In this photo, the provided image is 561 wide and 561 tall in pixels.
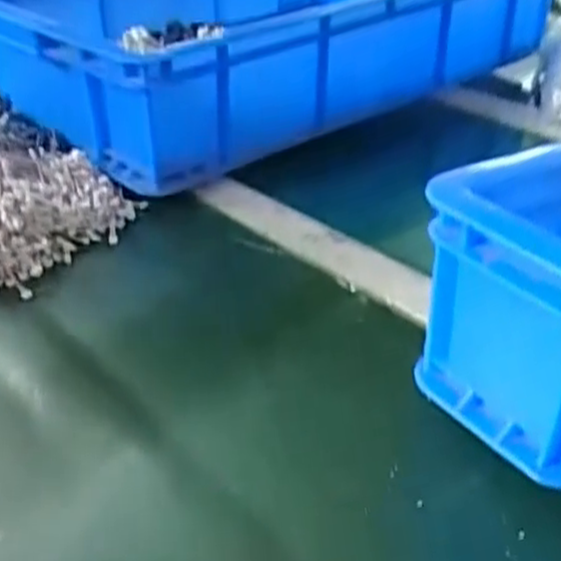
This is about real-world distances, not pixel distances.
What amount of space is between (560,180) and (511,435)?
0.426 ft

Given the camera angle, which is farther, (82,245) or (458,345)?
(82,245)

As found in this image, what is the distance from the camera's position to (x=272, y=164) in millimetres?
701

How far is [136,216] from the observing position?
63.6 cm

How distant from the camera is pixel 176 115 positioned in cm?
61.7

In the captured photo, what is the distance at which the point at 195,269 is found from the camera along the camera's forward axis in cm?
58.4

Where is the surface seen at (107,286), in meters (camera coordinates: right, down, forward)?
(-0.134, 0.005, 0.584)

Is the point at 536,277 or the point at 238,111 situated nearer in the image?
the point at 536,277

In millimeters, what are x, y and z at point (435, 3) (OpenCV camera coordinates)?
(149, -266, 765)

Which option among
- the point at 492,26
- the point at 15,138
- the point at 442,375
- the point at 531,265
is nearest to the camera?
the point at 531,265

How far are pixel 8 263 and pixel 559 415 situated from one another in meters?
0.394

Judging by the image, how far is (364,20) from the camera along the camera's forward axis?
0.698 meters

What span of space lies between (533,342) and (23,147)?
20.27 inches

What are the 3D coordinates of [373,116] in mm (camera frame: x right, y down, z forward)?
(87, -154, 737)

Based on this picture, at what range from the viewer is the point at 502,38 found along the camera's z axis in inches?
33.85

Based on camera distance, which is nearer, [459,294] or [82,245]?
[459,294]

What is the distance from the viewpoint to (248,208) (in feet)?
2.049

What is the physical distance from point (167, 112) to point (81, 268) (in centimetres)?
14.2

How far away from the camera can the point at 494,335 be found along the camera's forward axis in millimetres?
370

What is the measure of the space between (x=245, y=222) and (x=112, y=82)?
0.154 metres

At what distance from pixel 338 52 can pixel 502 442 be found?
425 mm

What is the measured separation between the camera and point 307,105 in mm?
668

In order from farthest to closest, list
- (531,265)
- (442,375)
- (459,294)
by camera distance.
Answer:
(442,375) → (459,294) → (531,265)
